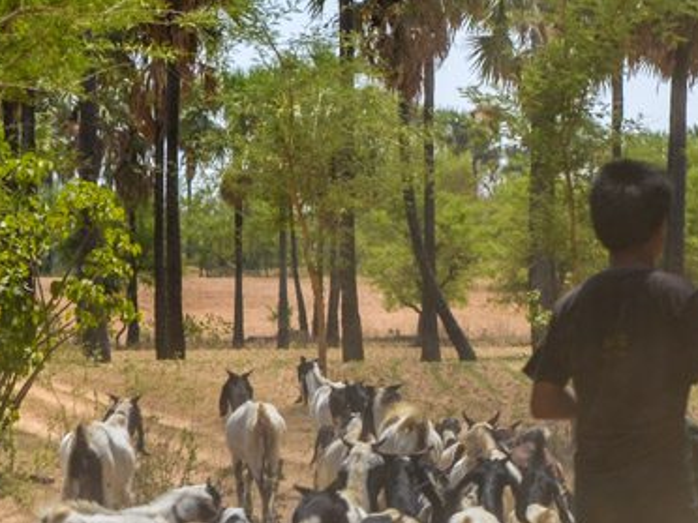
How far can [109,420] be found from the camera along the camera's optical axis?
53.2ft

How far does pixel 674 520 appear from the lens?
6.18 metres

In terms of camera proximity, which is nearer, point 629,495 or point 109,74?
point 629,495

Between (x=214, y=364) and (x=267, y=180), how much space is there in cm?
375

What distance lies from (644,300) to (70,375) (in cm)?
2443

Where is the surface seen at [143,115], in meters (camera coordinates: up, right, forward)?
(3.65, -5.16, 43.82)

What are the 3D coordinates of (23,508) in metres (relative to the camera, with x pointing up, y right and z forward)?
(-2.23, -2.93, 15.45)

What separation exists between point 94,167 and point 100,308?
63.3 feet

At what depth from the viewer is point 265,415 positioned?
1654 centimetres

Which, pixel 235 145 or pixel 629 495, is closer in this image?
pixel 629 495

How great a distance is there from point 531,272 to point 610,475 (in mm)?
48829

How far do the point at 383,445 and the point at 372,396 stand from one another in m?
4.47

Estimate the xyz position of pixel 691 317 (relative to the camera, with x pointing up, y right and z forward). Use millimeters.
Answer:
(-201, 1213, 6148)

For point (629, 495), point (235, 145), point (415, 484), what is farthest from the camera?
point (235, 145)

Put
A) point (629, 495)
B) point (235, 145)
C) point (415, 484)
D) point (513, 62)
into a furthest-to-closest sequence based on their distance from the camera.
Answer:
point (513, 62), point (235, 145), point (415, 484), point (629, 495)

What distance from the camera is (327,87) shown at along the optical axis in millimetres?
33332

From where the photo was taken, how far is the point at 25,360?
16743mm

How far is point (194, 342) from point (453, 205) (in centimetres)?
1539

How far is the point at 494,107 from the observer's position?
1496 inches

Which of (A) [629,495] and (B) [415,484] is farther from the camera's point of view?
(B) [415,484]

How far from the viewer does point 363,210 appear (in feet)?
115

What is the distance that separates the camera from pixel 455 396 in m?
28.9

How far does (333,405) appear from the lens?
1981cm
